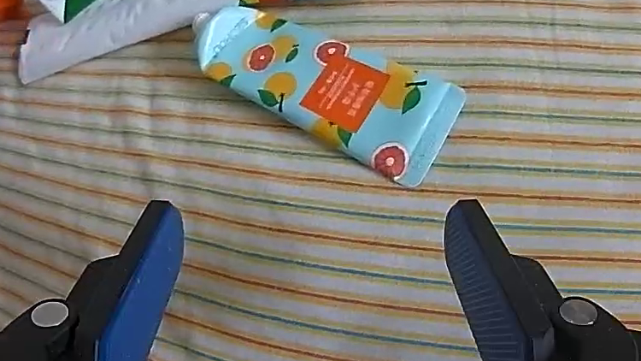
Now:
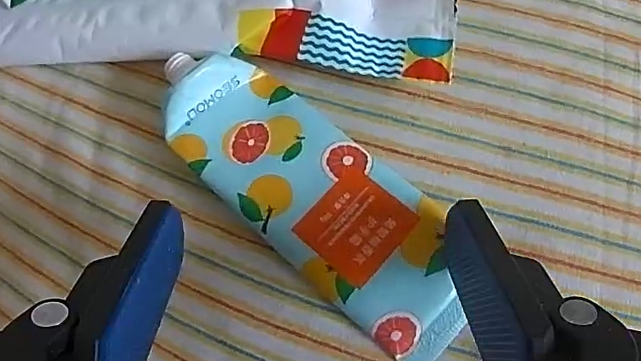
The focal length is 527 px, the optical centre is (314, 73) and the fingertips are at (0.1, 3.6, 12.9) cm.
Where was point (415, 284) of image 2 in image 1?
[397, 120]
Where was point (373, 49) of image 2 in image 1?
out of view
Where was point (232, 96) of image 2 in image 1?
[244, 32]
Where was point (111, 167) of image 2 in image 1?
[164, 107]
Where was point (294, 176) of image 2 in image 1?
[295, 70]
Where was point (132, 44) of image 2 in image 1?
[165, 19]
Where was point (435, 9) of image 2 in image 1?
out of view
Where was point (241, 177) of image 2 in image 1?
[258, 79]
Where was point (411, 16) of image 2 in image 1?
out of view
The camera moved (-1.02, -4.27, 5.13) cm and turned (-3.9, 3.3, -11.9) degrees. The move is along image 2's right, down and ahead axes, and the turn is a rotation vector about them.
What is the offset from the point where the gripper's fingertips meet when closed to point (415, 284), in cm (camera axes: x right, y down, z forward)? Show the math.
In image 1: (397, 120)
Lens distortion: too large to triangulate
Depth by eye ≈ 11.8 cm
Right of the camera ≈ 2.4 cm
Down from the camera ≈ 5.1 cm
Offset = (right, down, depth) - fingertips = (2.4, 5.1, 11.8) - (0.1, 3.6, 12.9) = (2.3, 1.5, -1.1) cm
If I closed now, would that point be between the fingertips? maybe
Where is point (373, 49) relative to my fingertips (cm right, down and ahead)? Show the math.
In image 1: out of view, so can't triangulate
Depth by eye ≈ 15.0 cm
Right of the camera = (x - centre x) · depth / focal length = (373 - 314) · 15.0 / 527 = 1.7 cm
Down from the camera = (y - centre y) · depth / focal length = (49 - 73) · 15.0 / 527 = -0.7 cm
Offset = (right, down, depth) - fingertips = (1.7, -0.7, 15.0) - (0.1, 3.6, 12.9) = (1.6, -4.3, 2.1) cm
If I closed now, would that point be between the fingertips? no
